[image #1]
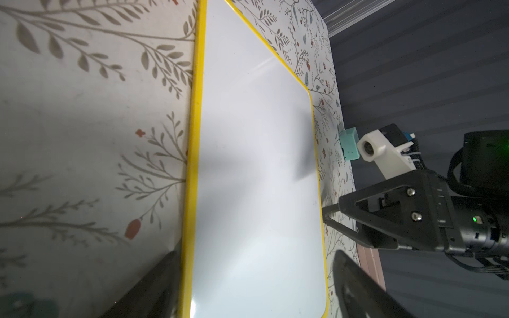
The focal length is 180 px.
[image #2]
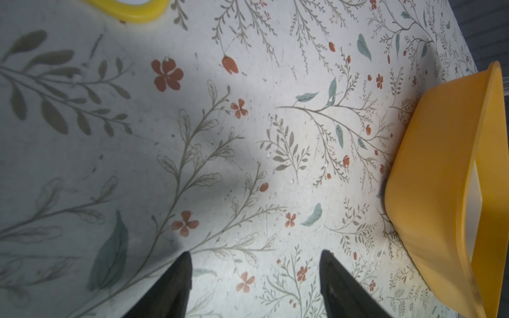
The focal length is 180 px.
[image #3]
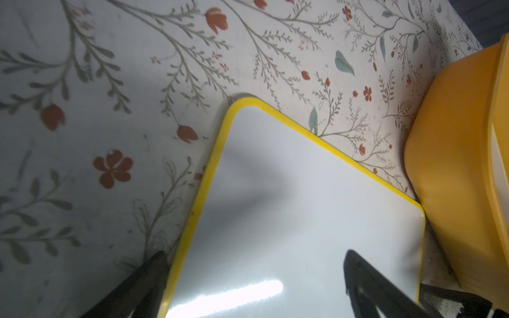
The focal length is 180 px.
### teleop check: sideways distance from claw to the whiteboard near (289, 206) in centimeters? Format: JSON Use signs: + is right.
{"right_cm": 2.7}

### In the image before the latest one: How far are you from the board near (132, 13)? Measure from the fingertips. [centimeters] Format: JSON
{"estimate_cm": 13.1}

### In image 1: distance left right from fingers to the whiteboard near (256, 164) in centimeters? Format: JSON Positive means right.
{"right_cm": 0.2}

